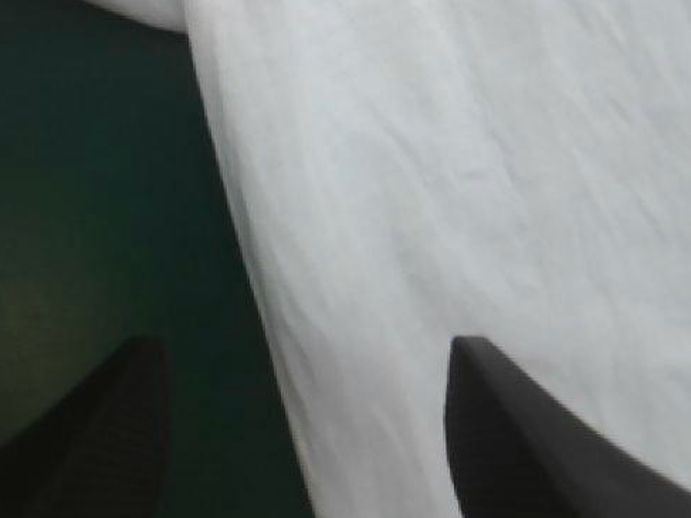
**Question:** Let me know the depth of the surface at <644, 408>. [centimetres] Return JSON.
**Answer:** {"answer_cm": 17.5}

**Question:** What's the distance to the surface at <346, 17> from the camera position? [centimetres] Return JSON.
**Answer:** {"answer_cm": 15.4}

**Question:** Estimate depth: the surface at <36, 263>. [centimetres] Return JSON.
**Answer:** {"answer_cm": 15.9}

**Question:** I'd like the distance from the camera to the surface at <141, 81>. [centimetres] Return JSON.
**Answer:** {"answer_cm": 15.3}

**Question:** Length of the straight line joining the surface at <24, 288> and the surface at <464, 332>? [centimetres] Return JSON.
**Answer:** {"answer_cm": 10.3}

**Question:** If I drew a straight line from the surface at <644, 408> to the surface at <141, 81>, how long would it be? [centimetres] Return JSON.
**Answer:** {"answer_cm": 14.0}

